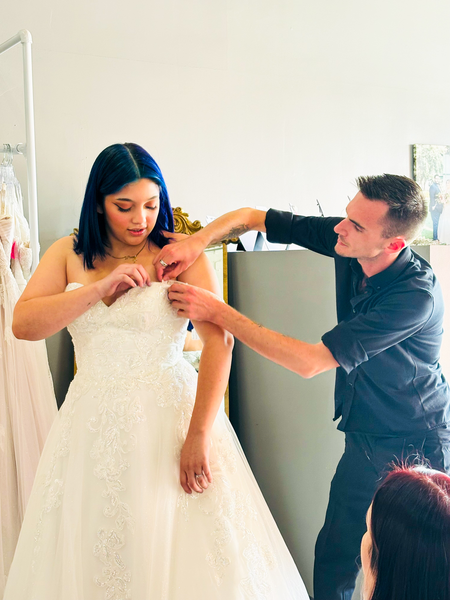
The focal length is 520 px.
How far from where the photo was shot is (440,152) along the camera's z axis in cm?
300

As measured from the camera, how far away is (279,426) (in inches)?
81.5

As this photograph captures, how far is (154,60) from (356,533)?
213cm

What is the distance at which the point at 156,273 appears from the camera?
1400 mm

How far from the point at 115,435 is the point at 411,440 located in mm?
787

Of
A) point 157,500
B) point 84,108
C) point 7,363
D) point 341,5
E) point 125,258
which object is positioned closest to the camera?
point 157,500

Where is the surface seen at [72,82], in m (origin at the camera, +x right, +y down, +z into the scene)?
(-0.67, -0.96, 2.28)

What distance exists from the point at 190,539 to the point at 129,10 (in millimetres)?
2236

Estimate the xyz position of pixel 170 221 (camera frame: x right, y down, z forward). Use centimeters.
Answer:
(-16, -23, 152)

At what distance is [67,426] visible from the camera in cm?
128

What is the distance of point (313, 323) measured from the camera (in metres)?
1.93

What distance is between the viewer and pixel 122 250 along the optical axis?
1.45m

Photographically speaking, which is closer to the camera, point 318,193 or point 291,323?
point 291,323

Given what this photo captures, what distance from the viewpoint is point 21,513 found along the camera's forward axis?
1.80 metres

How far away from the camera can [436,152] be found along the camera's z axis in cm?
299

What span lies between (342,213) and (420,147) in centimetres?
65

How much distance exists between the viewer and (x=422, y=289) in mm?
1278

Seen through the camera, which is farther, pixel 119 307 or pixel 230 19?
pixel 230 19

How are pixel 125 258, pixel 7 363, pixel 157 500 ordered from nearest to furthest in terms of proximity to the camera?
pixel 157 500
pixel 125 258
pixel 7 363

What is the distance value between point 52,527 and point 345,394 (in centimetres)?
84

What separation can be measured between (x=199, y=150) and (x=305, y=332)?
3.62ft

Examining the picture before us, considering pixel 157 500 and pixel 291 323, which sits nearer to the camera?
pixel 157 500

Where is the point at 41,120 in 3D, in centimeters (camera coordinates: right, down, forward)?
(-80, -78, 225)
